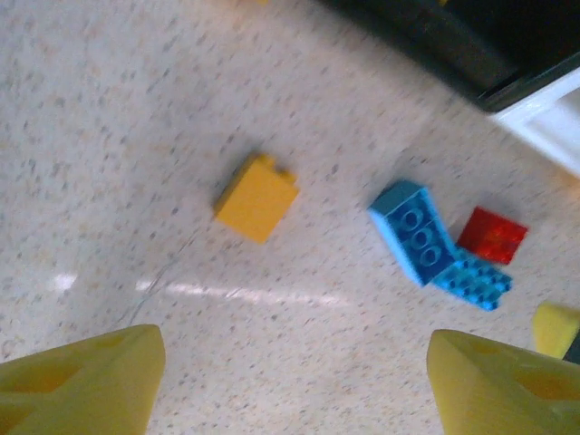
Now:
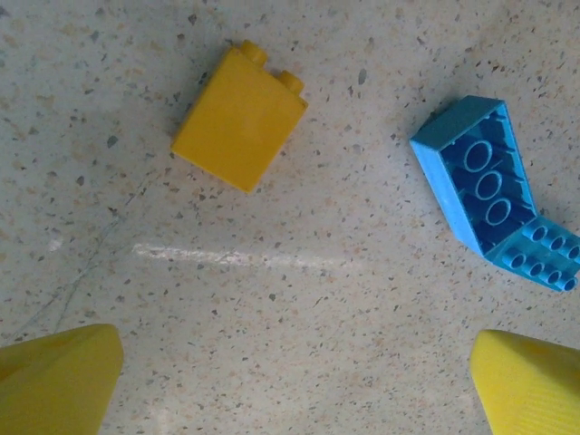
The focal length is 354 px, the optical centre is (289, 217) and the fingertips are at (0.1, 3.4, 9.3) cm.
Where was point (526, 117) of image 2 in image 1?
[448, 191]
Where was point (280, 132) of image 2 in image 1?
[282, 205]
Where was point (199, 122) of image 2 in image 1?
[232, 201]
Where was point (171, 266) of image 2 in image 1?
[205, 294]
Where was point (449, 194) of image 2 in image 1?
[396, 244]
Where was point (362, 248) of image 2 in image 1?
[338, 282]
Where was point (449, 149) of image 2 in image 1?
[392, 216]
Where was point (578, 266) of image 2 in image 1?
[499, 293]
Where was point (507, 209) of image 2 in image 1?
[435, 255]
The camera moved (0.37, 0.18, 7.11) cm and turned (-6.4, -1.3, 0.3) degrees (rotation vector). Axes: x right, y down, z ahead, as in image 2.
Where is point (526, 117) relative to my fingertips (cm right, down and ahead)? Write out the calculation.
In image 1: (448, 191)
Lens distortion: small
Corrected for the turn = (448, 191) rotated by (6.4, 1.3, -0.3) degrees = (460, 149)
Shift in x = 460 - 526 = -66 px
Pixels from centre = 460 - 289 = 171 px
Depth = (focal length · move right - pixels from centre · move ahead) / shift = (354 · 0.37 - 171 · 7.11) / (-66) = (130.98 - 1215.81) / (-66) = -1084.83 / (-66) = 16.4 cm
Right of the camera ≈ 11.1 cm
Down from the camera ≈ -4.7 cm
Offset = (right, down, depth) - fingertips = (11.1, -4.7, 16.4) - (0.1, 3.4, 9.3) = (11.0, -8.1, 7.1) cm
Between the fingers? no
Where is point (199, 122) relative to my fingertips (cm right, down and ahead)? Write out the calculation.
In image 1: (232, 201)
Lens distortion: small
Corrected for the turn = (232, 201) rotated by (6.4, 1.3, -0.3) degrees = (239, 161)
Shift in x = 239 - 199 = 40 px
Pixels from centre = 239 - 289 = -50 px
Depth = (focal length · move right - pixels from centre · move ahead) / shift = (354 · 0.37 - (-50) · 7.11) / 40 = (130.98 - (-355.5)) / 40 = 486.48 / 40 = 12.2 cm
Right of the camera = (x - centre x) · depth / focal length = (199 - 289) · 12.2 / 354 = -3.1 cm
Down from the camera = (y - centre y) · depth / focal length = (122 - 217) · 12.2 / 354 = -3.3 cm
Offset = (right, down, depth) - fingertips = (-3.1, -3.3, 12.2) - (0.1, 3.4, 9.3) = (-3.2, -6.7, 2.9) cm
Between the fingers? no
